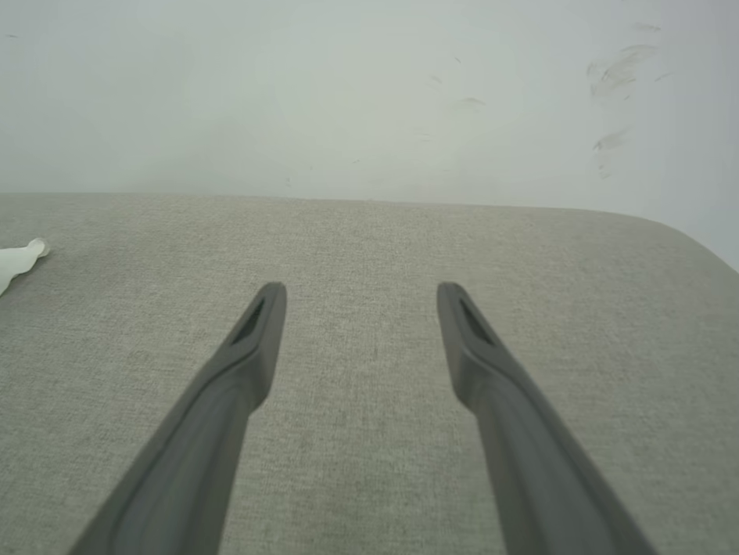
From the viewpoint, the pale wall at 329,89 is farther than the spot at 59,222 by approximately 18 cm.
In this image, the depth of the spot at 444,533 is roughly 15 cm.
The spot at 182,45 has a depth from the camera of 50 cm.
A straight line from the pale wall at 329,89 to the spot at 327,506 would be 51 cm long.
